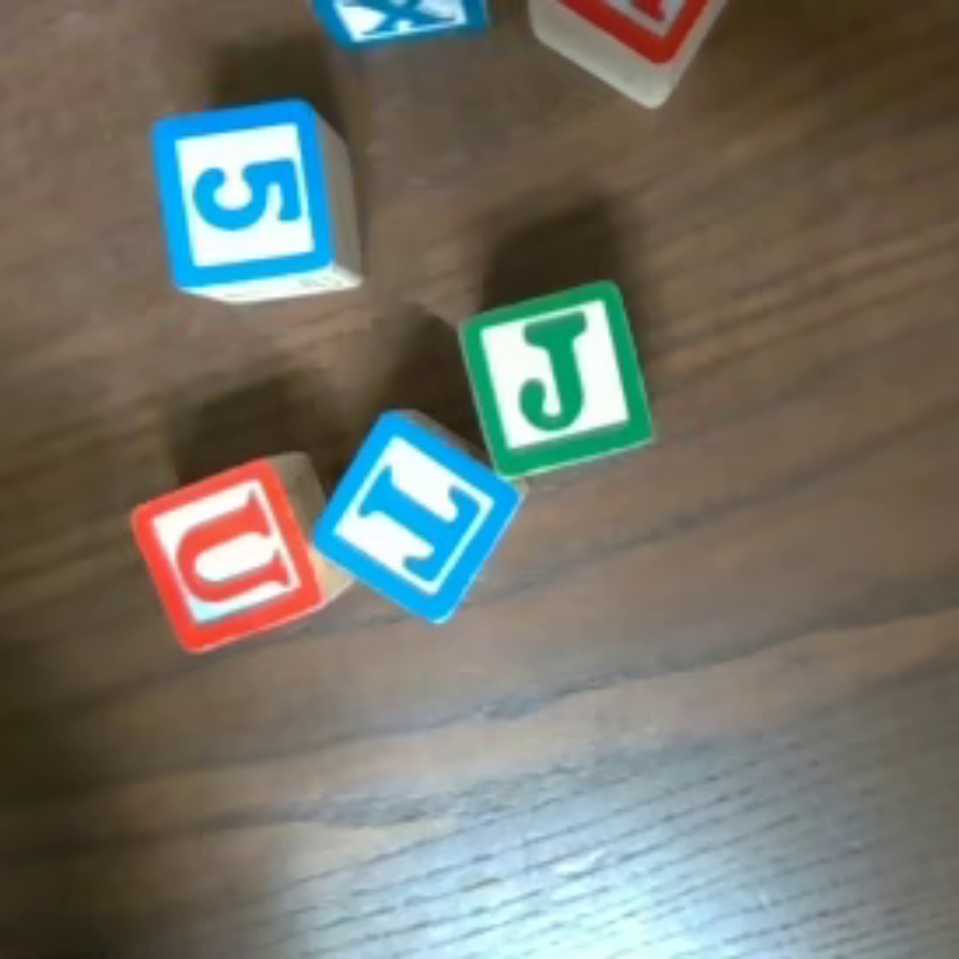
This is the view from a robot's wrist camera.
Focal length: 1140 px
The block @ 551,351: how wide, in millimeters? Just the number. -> 30
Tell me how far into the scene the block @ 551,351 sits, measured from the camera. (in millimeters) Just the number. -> 206
